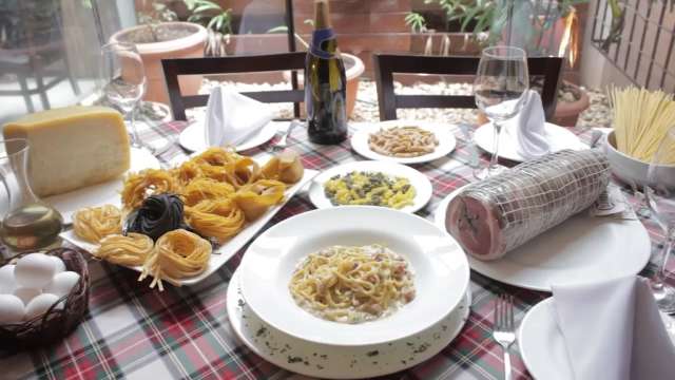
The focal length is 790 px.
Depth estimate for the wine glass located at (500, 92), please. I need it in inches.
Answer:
~50.6 inches
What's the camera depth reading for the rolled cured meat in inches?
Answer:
~42.4 inches
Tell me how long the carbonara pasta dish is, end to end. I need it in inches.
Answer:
~6.3 inches
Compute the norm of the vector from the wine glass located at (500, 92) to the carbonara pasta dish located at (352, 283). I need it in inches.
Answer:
~18.1 inches
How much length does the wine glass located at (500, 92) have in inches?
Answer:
~8.3 inches
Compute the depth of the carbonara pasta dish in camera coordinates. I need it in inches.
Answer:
~39.8 inches
